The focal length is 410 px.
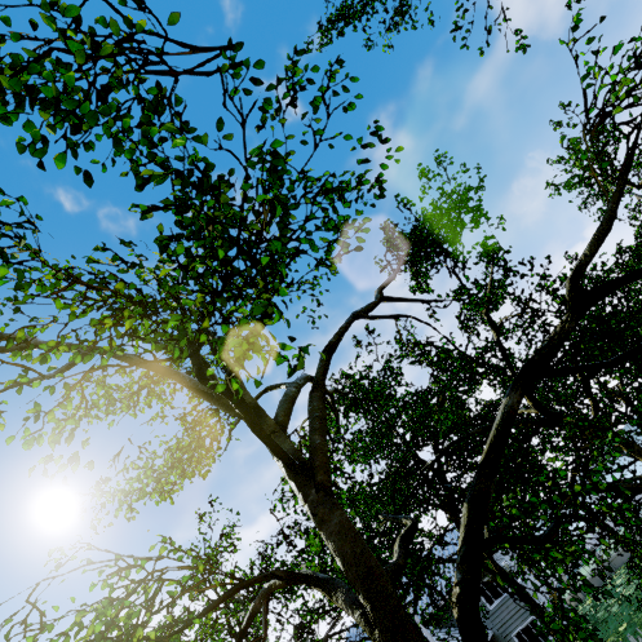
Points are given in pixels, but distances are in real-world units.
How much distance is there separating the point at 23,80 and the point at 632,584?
127 ft

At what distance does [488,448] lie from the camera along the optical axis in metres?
4.20

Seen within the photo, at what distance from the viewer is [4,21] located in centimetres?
299

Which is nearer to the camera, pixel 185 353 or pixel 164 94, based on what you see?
pixel 164 94

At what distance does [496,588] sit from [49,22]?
3615 centimetres

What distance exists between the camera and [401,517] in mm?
5844

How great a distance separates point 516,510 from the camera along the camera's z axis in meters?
5.99

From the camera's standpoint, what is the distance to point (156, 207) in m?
3.01

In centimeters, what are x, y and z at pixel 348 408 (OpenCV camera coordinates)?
(85, 288, 1381)

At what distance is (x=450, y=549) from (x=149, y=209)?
124 feet

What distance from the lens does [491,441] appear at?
4218 mm

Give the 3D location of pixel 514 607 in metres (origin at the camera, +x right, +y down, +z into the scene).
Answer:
(12.67, 18.85, 28.49)

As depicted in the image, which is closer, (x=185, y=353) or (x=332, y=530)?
(x=185, y=353)

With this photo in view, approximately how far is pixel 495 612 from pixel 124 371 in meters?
31.7

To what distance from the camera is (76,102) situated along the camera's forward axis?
2.29 m

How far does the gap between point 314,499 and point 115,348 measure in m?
2.86

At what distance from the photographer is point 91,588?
16.7ft

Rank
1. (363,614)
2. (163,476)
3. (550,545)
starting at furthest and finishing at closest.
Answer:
(163,476) → (550,545) → (363,614)

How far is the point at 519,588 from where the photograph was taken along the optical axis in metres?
18.3

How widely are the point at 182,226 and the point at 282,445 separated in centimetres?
335

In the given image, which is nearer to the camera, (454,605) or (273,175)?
(273,175)

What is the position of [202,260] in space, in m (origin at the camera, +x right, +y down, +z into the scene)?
(-1.16, -0.59, 3.93)

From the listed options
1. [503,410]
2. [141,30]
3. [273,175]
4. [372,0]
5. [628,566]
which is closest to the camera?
[273,175]
